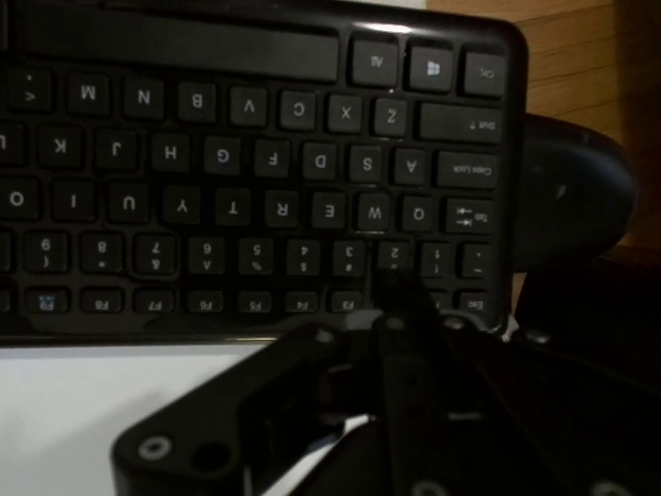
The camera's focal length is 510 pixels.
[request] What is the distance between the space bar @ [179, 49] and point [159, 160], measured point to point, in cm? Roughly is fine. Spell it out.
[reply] Four centimetres.
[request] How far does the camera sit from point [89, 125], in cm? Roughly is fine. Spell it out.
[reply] Eighteen centimetres.
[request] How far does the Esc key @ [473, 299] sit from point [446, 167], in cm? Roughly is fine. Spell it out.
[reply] Six centimetres.
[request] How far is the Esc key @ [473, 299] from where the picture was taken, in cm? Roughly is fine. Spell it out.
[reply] Twenty-two centimetres.
